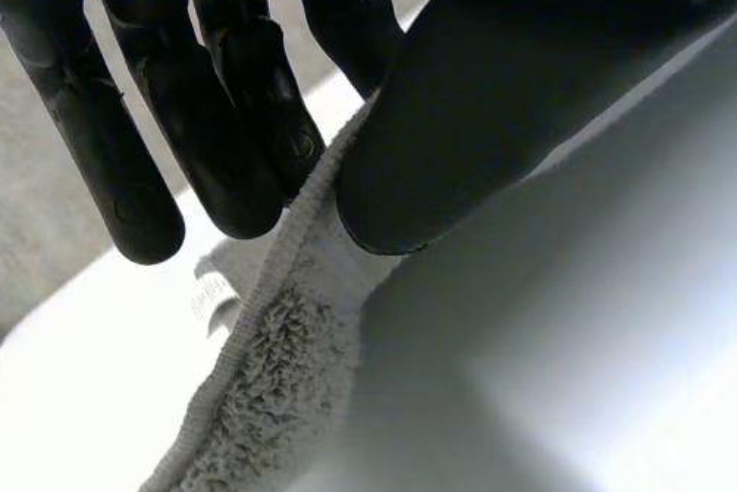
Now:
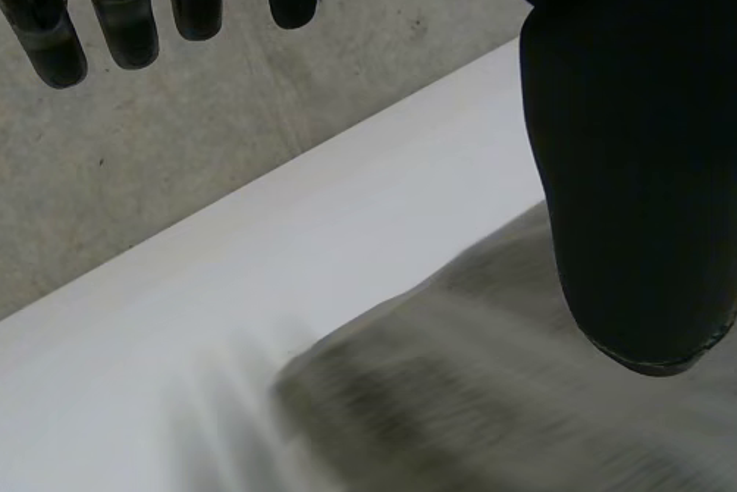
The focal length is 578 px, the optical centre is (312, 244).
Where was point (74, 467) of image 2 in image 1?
[221, 325]
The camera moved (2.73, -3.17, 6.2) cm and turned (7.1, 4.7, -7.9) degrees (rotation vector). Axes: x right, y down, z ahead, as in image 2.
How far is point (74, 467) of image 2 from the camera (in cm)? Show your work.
Match in image 1: (221, 325)
Lens distortion: small
Corrected for the turn = (221, 325) rotated by (-7.1, -4.7, 7.9) degrees = (153, 384)
Shift in y = 384 - 467 = -83 px
Pixels from centre = 384 - 244 = 140 px
Depth = (focal length * move down - pixels from centre * move ahead) / shift = (578 * (-3.17) - 140 * 6.2) / (-83) = (-1832.26 - 868) / (-83) = -2700.26 / (-83) = 32.5 cm
